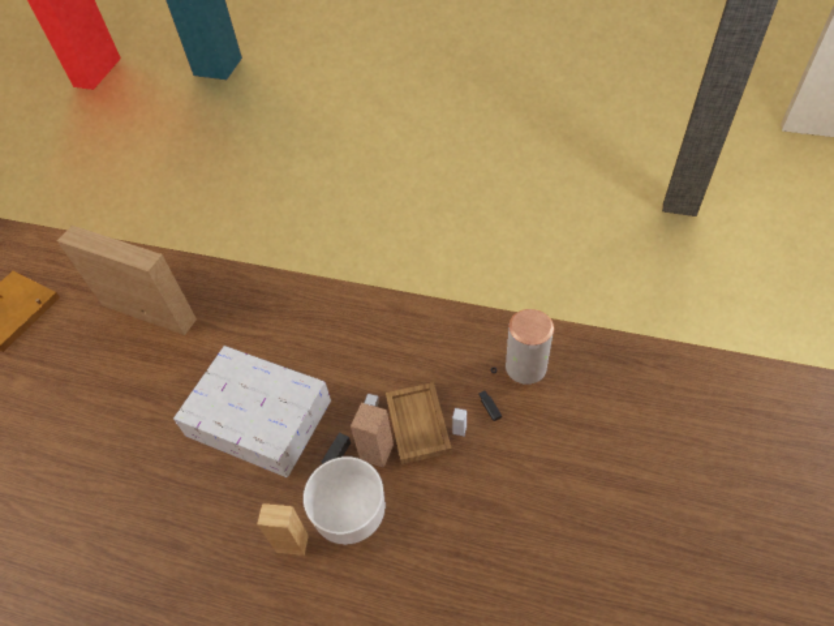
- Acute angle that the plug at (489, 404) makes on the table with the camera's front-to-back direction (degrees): 20
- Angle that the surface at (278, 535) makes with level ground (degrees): 90
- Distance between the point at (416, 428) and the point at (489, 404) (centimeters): 12.0
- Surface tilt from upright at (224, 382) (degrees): 90
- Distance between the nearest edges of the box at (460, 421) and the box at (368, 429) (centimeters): 9.3
